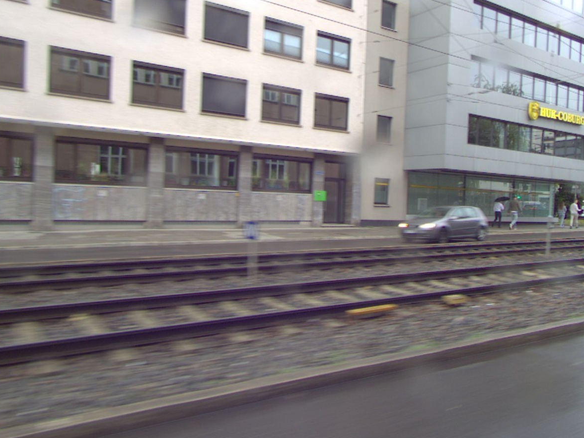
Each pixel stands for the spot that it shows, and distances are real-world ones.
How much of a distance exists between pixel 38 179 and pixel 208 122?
23.5ft

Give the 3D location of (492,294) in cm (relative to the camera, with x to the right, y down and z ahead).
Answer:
(332, 120, 820)

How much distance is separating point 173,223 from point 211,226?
1.62 m

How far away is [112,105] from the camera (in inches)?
748

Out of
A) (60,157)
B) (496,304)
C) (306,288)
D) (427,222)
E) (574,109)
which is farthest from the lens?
(574,109)

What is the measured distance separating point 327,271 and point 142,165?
12.7m

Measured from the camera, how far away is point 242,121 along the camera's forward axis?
72.6 ft

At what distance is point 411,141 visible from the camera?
27.1 metres

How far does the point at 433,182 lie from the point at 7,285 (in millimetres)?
25774

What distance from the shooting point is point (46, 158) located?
58.0 feet

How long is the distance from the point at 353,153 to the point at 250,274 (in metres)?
18.1

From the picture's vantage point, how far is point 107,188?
19063mm

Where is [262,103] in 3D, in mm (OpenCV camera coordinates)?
(-1616, -6134, 26697)

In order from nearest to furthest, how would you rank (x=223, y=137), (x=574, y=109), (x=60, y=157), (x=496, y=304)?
(x=496, y=304)
(x=223, y=137)
(x=60, y=157)
(x=574, y=109)

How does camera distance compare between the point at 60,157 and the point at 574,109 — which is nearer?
the point at 60,157

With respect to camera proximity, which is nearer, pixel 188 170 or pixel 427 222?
pixel 427 222

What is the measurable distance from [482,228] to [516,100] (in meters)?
12.1

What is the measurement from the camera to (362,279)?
883 cm

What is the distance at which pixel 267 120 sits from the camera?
22.8 m

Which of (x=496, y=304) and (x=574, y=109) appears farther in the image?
(x=574, y=109)

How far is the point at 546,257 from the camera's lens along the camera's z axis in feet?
41.2

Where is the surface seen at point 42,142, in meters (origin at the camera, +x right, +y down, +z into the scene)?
(-9.08, -2.69, 17.58)

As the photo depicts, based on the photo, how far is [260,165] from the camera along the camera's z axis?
22.9m
